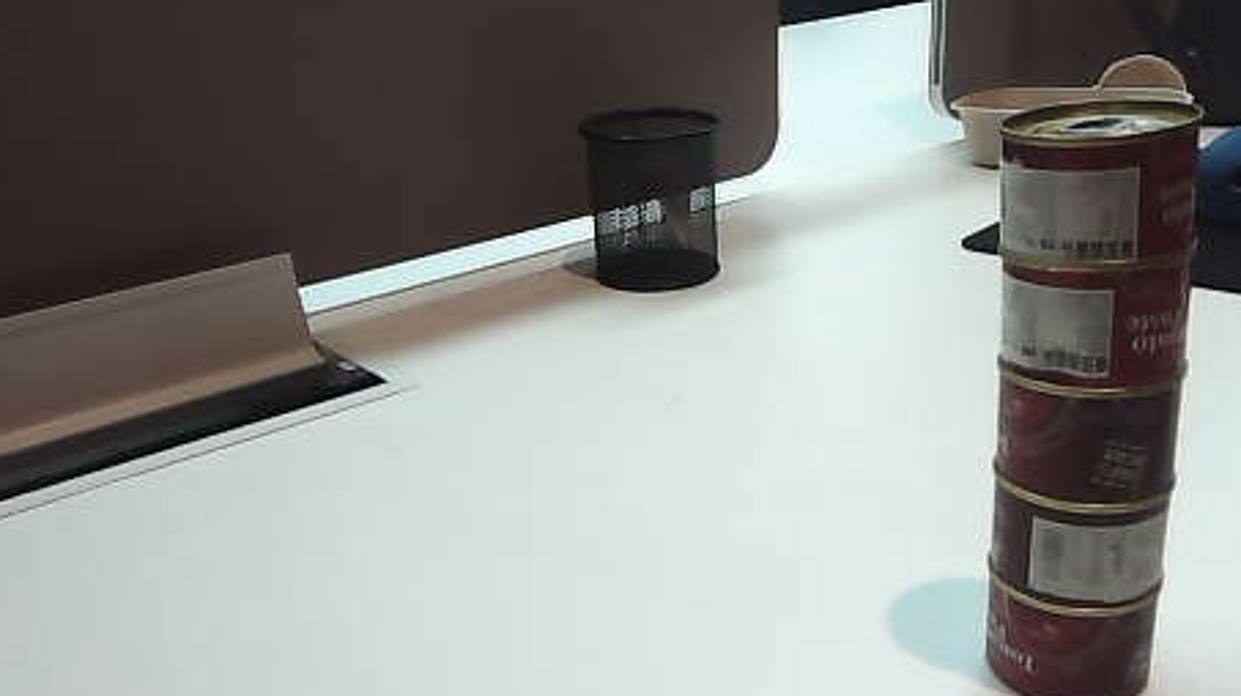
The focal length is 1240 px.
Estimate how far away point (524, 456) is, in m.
0.579
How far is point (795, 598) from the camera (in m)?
0.457
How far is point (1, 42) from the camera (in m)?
0.609
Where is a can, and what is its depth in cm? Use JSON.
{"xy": [1099, 171], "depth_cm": 32.3}
